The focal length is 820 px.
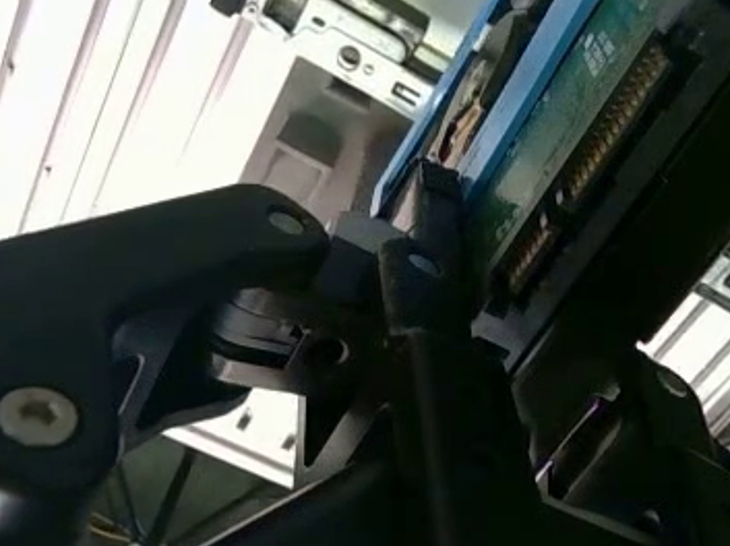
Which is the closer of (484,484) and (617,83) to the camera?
(484,484)

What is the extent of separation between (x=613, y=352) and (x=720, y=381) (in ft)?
1.718

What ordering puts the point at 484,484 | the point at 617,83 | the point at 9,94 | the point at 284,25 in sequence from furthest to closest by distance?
the point at 9,94, the point at 284,25, the point at 617,83, the point at 484,484

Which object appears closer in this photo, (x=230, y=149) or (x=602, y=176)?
(x=602, y=176)

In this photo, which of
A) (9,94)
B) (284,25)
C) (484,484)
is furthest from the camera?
(9,94)

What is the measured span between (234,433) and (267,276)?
1.929 ft

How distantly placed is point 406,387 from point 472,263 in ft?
0.187

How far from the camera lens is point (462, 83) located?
0.205m

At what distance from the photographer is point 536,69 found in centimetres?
15.2

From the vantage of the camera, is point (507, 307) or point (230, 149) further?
point (230, 149)

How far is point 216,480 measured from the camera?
5.601ft

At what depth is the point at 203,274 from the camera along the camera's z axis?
9.8 cm

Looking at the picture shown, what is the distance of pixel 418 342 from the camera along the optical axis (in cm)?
9.6

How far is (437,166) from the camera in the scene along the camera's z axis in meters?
0.171

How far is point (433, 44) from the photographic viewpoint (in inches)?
13.36

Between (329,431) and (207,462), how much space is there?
1699 mm

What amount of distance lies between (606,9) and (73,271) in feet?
0.317

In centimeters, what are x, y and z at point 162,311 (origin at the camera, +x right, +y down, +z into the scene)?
(-2.3, 0.4, 9.5)

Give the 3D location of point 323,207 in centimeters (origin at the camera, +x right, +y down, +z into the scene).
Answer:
(-2.6, -4.3, 55.0)

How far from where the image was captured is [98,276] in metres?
0.090

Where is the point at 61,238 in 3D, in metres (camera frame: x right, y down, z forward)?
(-0.033, -0.004, 0.093)

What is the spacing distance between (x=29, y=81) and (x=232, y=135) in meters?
0.130

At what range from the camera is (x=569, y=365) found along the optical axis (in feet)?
0.425
